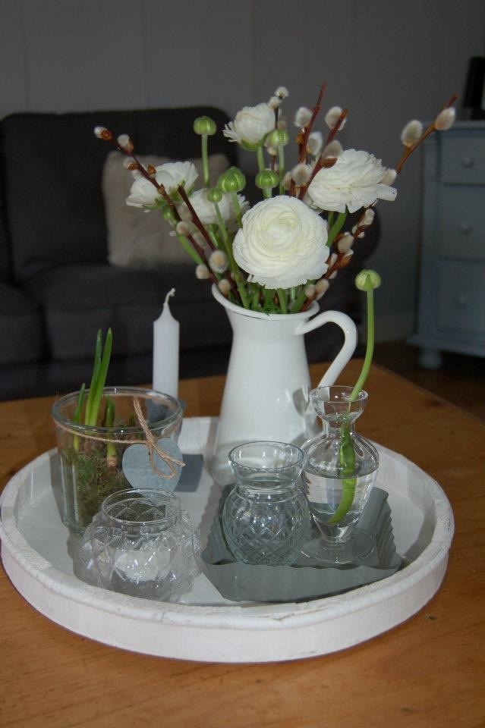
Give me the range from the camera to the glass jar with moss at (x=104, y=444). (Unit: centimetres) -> Roughly 106.5 centimetres
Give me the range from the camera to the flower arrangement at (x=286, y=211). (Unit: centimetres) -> Roughly 100.7 centimetres
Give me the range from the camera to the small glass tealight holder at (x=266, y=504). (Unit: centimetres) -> Roughly 100.8 centimetres
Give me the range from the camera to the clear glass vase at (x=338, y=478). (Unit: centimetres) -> Roughly 102.1 centimetres
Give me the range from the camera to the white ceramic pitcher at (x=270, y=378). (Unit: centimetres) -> Roughly 113.6 centimetres
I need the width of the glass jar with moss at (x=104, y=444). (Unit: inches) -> Roughly 5.2 inches
